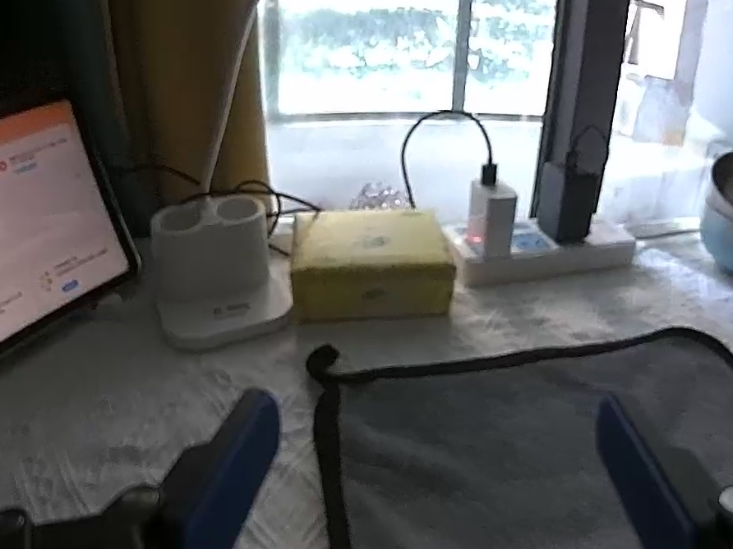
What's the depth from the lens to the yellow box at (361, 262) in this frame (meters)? ~0.358 meters
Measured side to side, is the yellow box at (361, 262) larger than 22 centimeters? nope
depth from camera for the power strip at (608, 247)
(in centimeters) ~47.4 centimeters
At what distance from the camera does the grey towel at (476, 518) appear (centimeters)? ~22.2 centimeters
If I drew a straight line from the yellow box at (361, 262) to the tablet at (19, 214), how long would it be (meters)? ~0.276 meters
